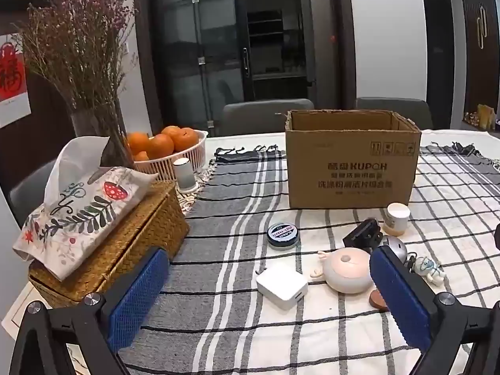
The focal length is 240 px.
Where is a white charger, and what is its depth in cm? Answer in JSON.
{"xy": [282, 284], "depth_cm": 27.2}
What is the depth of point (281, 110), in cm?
88.9
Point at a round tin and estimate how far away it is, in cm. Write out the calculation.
Position in the image: (283, 236)
Edges: (266, 236), (299, 236)
Span in the image = 299 - 266 = 33 px
Actual span: about 4.9 cm
Distance from the camera = focal length * actual span / span in the image = 240 * 4.9 / 33 = 35.6 cm
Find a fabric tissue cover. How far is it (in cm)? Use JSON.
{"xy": [86, 214], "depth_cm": 23.4}
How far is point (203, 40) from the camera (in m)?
1.54
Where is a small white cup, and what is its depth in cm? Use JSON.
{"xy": [185, 173], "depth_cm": 52.2}
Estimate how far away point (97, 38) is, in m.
0.33
